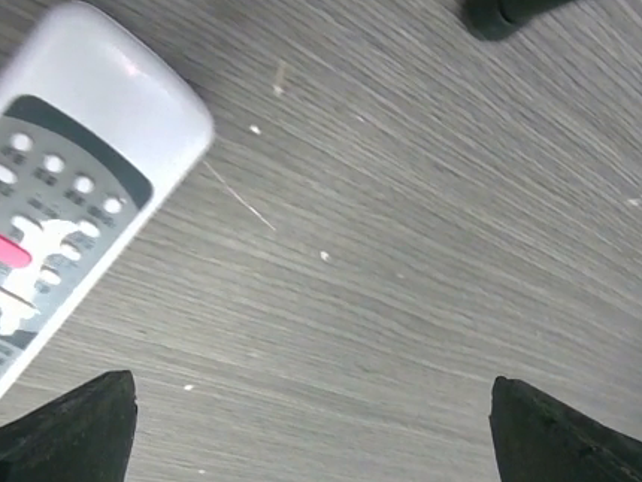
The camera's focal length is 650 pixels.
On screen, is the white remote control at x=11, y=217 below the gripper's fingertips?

no

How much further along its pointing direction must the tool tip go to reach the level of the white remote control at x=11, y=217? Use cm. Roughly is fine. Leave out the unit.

5

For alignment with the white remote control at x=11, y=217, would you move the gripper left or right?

left

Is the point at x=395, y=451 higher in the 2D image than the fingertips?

no

